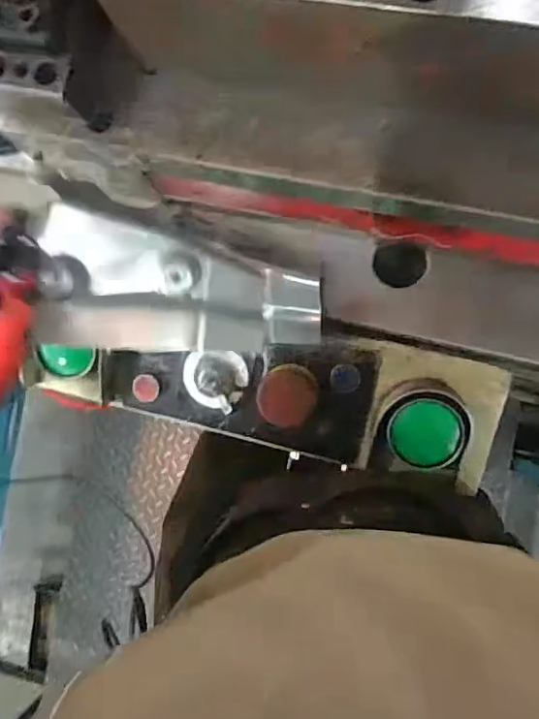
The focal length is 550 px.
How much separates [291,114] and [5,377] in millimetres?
271

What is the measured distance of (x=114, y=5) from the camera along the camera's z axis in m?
0.390

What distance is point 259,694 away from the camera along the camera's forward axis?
7.90 inches

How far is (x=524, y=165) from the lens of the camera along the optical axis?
382 mm

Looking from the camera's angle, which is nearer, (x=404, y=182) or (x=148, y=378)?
(x=404, y=182)

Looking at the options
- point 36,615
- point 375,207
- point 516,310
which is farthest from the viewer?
point 36,615

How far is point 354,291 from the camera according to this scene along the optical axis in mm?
536

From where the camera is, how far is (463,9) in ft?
0.960

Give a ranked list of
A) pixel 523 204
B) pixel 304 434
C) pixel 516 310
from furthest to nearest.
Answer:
1. pixel 304 434
2. pixel 516 310
3. pixel 523 204

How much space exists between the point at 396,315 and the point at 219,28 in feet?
0.939

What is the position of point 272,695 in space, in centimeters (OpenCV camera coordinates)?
(0.1, 12.1, 20.0)

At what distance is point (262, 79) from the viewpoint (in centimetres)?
40.6

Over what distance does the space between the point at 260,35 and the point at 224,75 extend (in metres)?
0.038

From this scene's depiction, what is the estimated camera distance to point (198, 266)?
42.4cm

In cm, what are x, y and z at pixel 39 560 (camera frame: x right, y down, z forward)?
(-65.5, 57.3, 157.8)

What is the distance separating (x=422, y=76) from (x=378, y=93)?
0.030 meters

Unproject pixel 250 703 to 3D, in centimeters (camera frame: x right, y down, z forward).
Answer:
(-0.7, 12.3, 19.9)

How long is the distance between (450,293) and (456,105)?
0.188 meters

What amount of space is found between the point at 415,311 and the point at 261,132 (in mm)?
223

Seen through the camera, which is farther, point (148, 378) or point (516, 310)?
point (148, 378)

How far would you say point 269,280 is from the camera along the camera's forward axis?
1.688 feet

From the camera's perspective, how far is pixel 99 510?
1352 mm

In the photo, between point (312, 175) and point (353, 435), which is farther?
point (353, 435)
